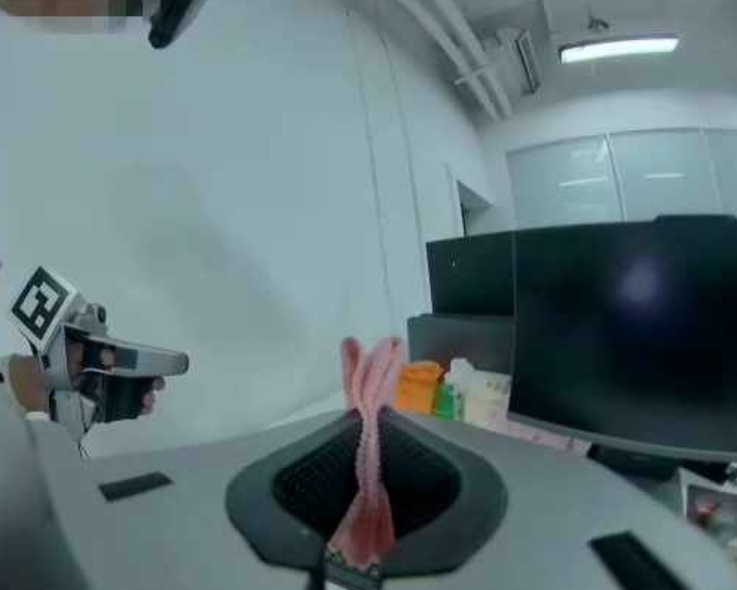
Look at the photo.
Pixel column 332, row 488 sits 7 cm from the camera.
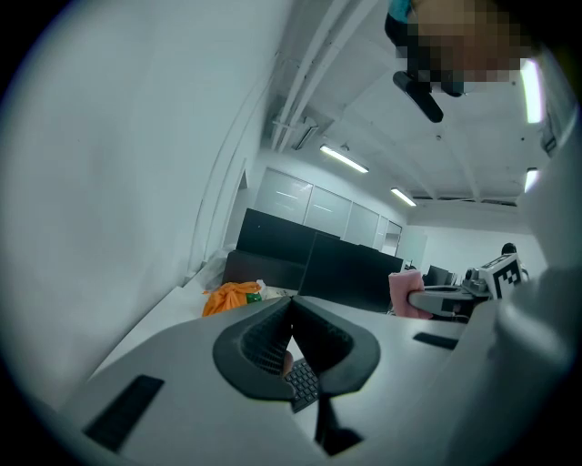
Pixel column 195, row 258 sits 82 cm from the camera.
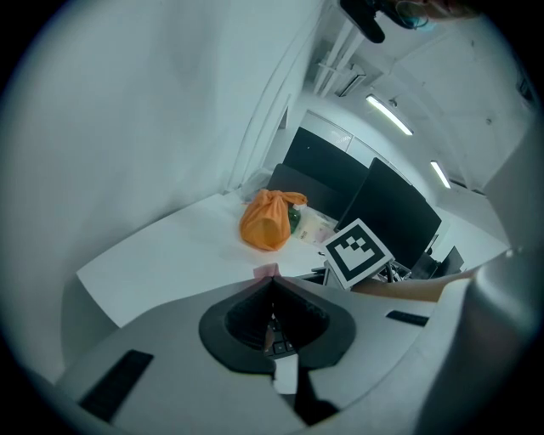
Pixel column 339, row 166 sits 60 cm from the camera.
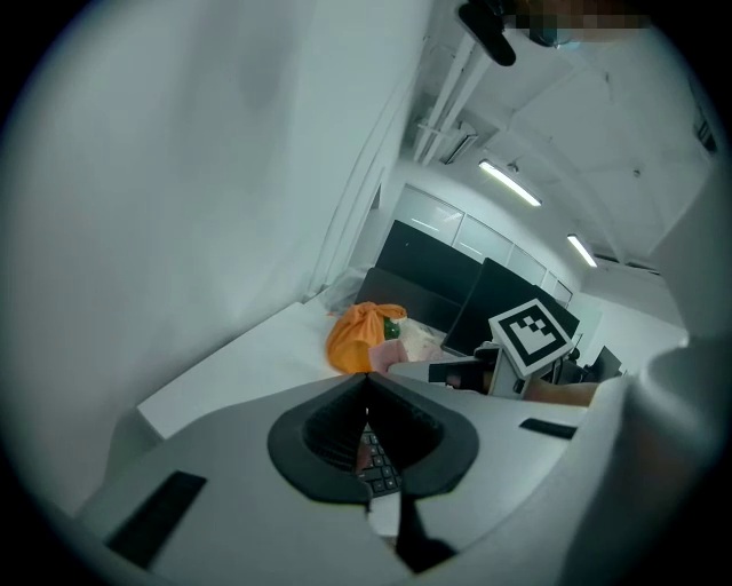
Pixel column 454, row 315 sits 62 cm from the camera.
